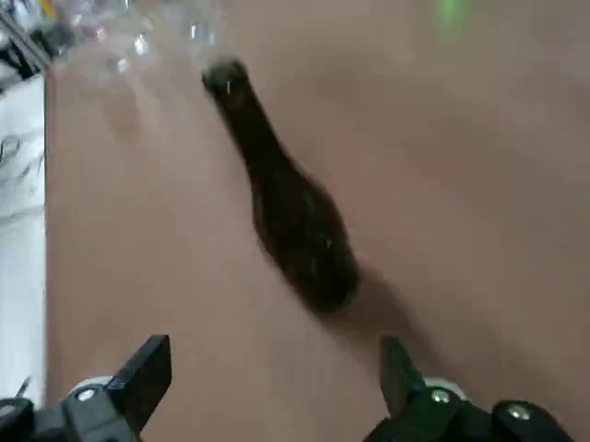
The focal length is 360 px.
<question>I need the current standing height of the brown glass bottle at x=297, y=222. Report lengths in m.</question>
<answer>0.289m.</answer>
